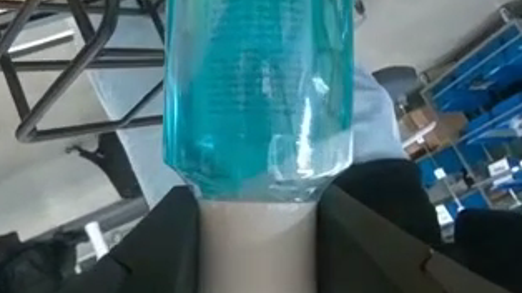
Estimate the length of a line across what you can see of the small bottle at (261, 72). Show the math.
Physical span ≈ 3.2 cm
Endpoints: (167, 72), (351, 72)
Apparent span = 351 − 167 = 184 px
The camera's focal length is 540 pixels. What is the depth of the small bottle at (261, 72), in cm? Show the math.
Depth = focal length × physical span / apparent span = 540 × 3.2 / 184 = 9.4 cm
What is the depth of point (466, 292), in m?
0.064
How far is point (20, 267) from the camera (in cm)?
281.7
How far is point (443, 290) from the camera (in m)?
0.064
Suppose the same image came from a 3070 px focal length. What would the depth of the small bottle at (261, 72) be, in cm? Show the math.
Depth = focal length × physical span / apparent span = 3070 × 3.2 / 184 = 53.4 cm
